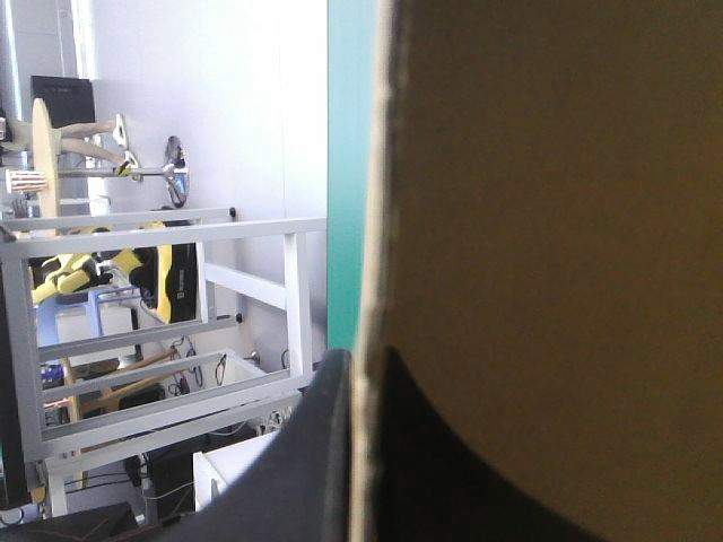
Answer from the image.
Along the camera's viewing axis, point (79, 88) is 5.33 m out.
Along the camera's viewing axis, point (339, 518) is 0.06 m out.
Along the camera's viewing axis, point (273, 294) is 2.32 m out.
Along the camera's viewing axis, point (163, 368) is 3.08 m out.
